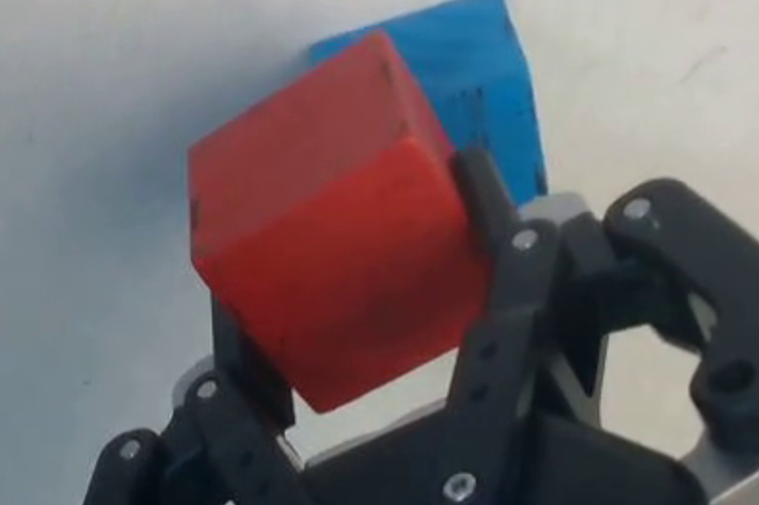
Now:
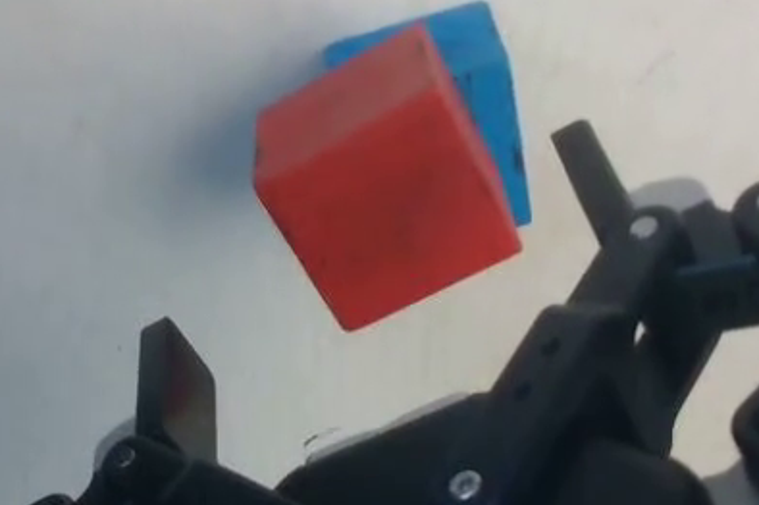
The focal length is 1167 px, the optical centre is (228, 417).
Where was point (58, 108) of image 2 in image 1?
[0, 120]
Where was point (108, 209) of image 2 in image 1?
[65, 231]
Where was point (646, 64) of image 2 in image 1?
[693, 59]
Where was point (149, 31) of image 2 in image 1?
[101, 30]
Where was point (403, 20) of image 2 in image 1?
[402, 12]
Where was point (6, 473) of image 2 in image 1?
out of view
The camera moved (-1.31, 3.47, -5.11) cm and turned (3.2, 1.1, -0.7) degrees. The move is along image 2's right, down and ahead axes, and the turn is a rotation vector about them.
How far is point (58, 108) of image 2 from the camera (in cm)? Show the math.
In image 1: (0, 120)
Lens distortion: small
Without the rotation = (0, 120) rotated by (-3.2, -1.1, 0.7) degrees = (-17, 185)
Shift in y = 185 - 108 = 77 px
Pixels from centre = 185 - 417 = -232 px
Depth = (focal length * move down - pixels from centre * move ahead) / shift = (1167 * 3.47 - (-232) * (-5.11)) / 77 = (4049.49 - 1185.52) / 77 = 2863.97 / 77 = 37.2 cm
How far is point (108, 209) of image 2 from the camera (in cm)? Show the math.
In image 1: (65, 231)
Lens distortion: small
Without the rotation = (65, 231) rotated by (-3.2, -1.1, 0.7) degrees = (45, 295)
Shift in y = 295 - 209 = 86 px
Pixels from centre = 295 - 417 = -122 px
Depth = (focal length * move down - pixels from centre * move ahead) / shift = (1167 * 3.47 - (-122) * (-5.11)) / 86 = (4049.49 - 623.42) / 86 = 3426.07 / 86 = 39.8 cm
